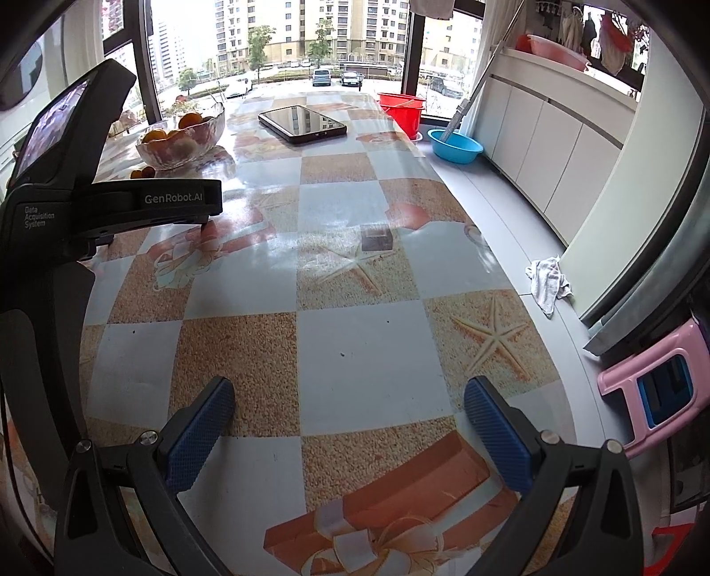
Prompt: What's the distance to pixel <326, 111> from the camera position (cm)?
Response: 35.3 cm

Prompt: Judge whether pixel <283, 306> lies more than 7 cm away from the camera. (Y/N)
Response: Y

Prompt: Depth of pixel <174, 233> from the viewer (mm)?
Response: 175 mm

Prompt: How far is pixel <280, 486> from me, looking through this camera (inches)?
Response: 3.4 in

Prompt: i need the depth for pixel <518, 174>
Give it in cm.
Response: 117.4 cm

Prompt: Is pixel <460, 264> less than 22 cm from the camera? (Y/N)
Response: Y

